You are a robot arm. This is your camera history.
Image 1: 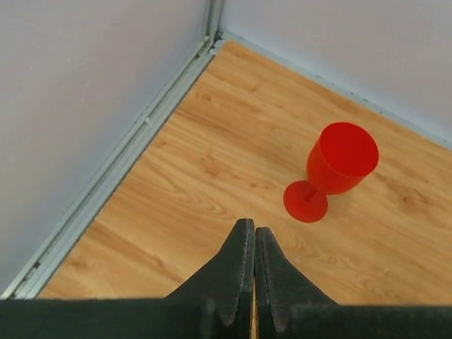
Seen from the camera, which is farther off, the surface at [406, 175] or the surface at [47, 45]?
surface at [406, 175]
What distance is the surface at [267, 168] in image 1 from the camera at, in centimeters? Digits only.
67.5
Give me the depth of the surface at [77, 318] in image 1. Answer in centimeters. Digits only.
3.3
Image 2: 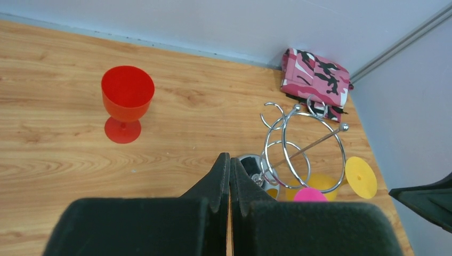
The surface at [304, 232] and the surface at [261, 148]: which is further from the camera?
surface at [261, 148]
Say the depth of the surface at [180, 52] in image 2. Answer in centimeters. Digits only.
66.5
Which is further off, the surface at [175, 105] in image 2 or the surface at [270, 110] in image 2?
surface at [270, 110] in image 2
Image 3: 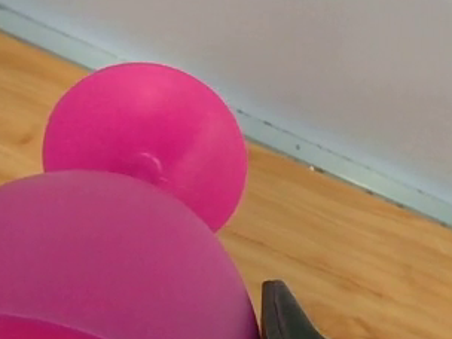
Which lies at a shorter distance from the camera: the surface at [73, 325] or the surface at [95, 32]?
surface at [73, 325]
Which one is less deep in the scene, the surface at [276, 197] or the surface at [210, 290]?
surface at [210, 290]
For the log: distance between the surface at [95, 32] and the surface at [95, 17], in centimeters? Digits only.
2.1
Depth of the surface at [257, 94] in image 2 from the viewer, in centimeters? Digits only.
72.3
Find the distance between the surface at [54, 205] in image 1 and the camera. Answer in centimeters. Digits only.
59.1
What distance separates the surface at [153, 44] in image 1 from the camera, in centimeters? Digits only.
63.9
